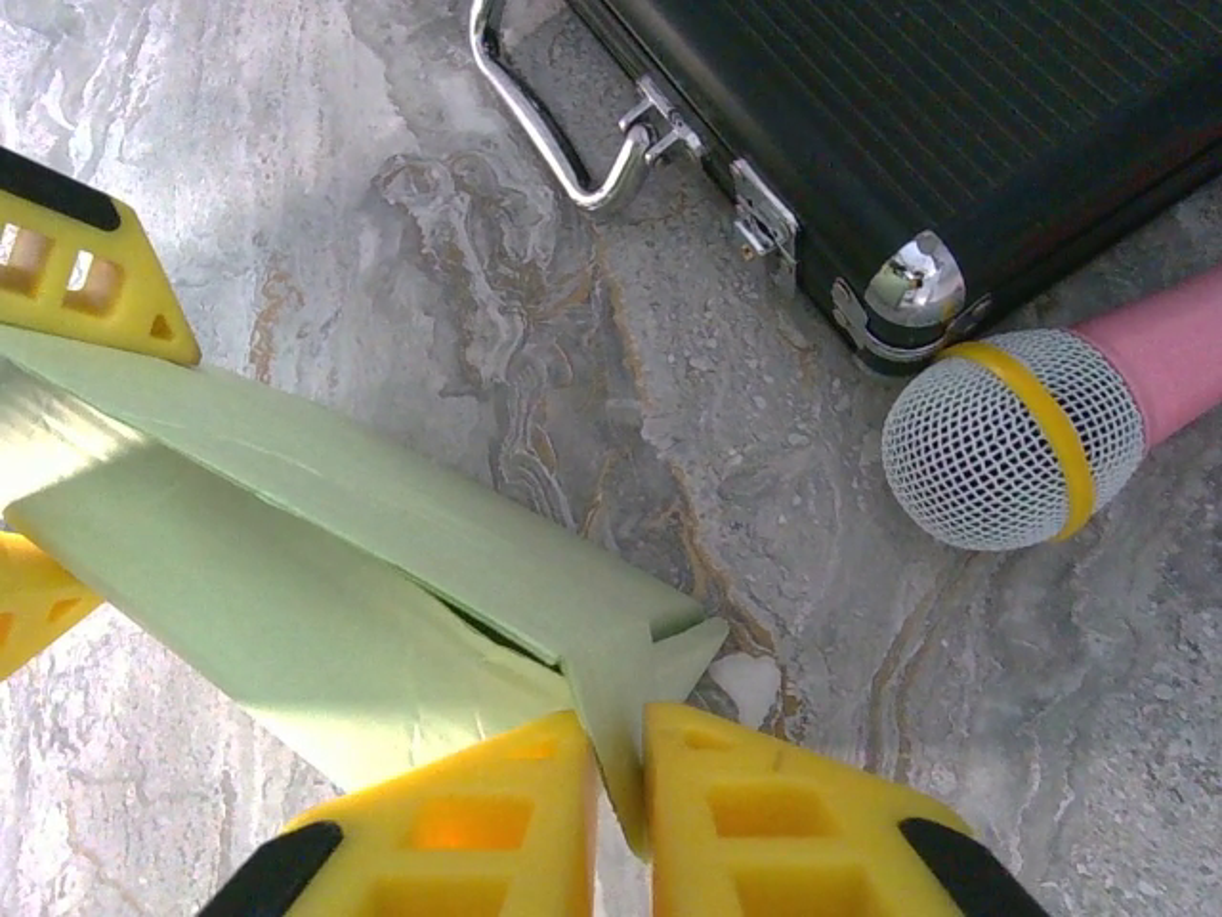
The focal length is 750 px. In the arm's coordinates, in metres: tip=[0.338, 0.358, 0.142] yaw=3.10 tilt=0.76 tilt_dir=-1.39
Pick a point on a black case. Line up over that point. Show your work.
Black case: pixel (951, 151)
Spot straight below the gripper: (622, 741)
Gap right in the picture ~ 0.064 m
Gap up in the picture ~ 0.117 m
Picture right, in the arm's axes = (cos(yaw), sin(yaw)) = (cos(3.10), sin(3.10)) = (-0.999, 0.042)
Picture up, in the arm's axes = (-sin(yaw), cos(yaw)) = (-0.042, -0.999)
Move = gap right * picture right + gap up * picture up = 0.064 * (-0.999, 0.042) + 0.117 * (-0.042, -0.999) = (-0.069, -0.114) m
Goal = tip + move = (0.338, 0.358) + (-0.069, -0.114) = (0.269, 0.244) m
Length of the move = sqrt((-0.069)**2 + (-0.114)**2) = 0.133 m
Lined up before moving (within 0.02 m)? 0.133 >= 0.02, so no
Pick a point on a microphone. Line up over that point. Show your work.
Microphone: pixel (1016, 438)
Spot straight below the gripper: (622, 741)
Gap right in the picture ~ 0.073 m
Gap up in the picture ~ 0.056 m
Picture right, in the arm's axes = (cos(yaw), sin(yaw)) = (cos(3.10), sin(3.10)) = (-0.999, 0.042)
Picture up, in the arm's axes = (-sin(yaw), cos(yaw)) = (-0.042, -0.999)
Move = gap right * picture right + gap up * picture up = 0.073 * (-0.999, 0.042) + 0.056 * (-0.042, -0.999) = (-0.075, -0.053) m
Goal = tip + move = (0.338, 0.358) + (-0.075, -0.053) = (0.263, 0.305) m
Length of the move = sqrt((-0.075)**2 + (-0.053)**2) = 0.092 m
Lined up before moving (within 0.02 m)? 0.092 >= 0.02, so no
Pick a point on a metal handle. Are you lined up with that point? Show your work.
Metal handle: pixel (631, 170)
Spot straight below the gripper: (622, 741)
Gap right in the picture ~ -0.014 m
Gap up in the picture ~ 0.158 m
Picture right, in the arm's axes = (cos(yaw), sin(yaw)) = (cos(3.10), sin(3.10)) = (-0.999, 0.042)
Picture up, in the arm's axes = (-sin(yaw), cos(yaw)) = (-0.042, -0.999)
Move = gap right * picture right + gap up * picture up = -0.014 * (-0.999, 0.042) + 0.158 * (-0.042, -0.999) = (0.007, -0.158) m
Goal = tip + move = (0.338, 0.358) + (0.007, -0.158) = (0.345, 0.200) m
Length of the move = sqrt(0.007**2 + (-0.158)**2) = 0.158 m
Lined up (within 0.02 m)? 0.158 >= 0.02, so no
